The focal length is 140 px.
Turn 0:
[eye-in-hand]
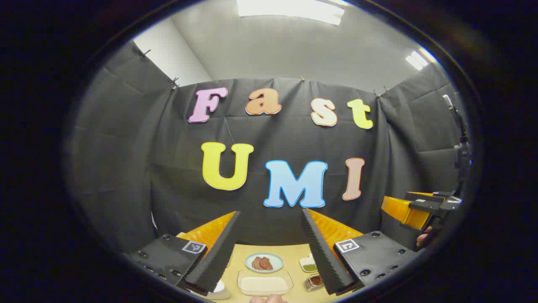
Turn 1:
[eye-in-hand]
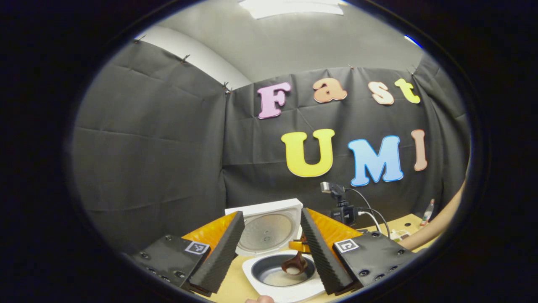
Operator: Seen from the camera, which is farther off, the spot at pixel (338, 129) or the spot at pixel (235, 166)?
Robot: The spot at pixel (235, 166)
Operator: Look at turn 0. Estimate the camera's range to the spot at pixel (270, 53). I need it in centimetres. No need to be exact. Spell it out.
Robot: One hundred sixty-eight centimetres
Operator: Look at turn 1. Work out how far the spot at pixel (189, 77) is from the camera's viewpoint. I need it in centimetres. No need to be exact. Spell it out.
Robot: Seventy-seven centimetres
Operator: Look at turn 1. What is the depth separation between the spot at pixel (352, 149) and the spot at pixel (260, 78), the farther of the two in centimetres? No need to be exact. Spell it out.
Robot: One hundred seventy-seven centimetres
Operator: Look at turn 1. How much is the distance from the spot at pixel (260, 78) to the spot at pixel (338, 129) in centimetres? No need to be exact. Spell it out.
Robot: Two hundred forty-seven centimetres
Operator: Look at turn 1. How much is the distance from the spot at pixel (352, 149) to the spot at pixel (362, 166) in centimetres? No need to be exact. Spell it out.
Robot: Fourteen centimetres
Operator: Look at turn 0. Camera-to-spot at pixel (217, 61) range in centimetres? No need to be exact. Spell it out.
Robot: One hundred eighty-three centimetres
